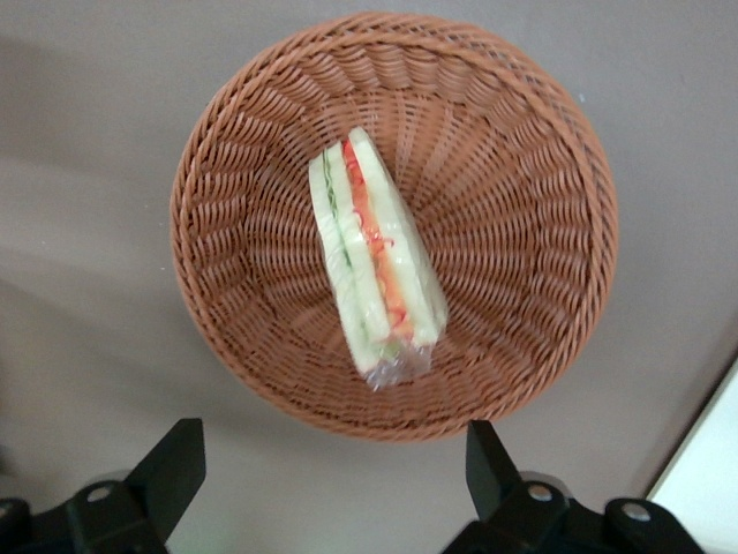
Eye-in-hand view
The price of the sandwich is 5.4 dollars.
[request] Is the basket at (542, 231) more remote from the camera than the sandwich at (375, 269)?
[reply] yes
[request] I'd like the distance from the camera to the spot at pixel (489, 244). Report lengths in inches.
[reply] 12.6 in
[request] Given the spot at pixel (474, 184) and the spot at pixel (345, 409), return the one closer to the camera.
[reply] the spot at pixel (474, 184)
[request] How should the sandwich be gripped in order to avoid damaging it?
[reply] Gently, without squeezing it.
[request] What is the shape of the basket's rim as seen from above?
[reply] The rim of the basket is round.
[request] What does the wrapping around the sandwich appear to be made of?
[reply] Clear plastic film.
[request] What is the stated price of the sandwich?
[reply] The stated price of the sandwich is 5.4 dollars.
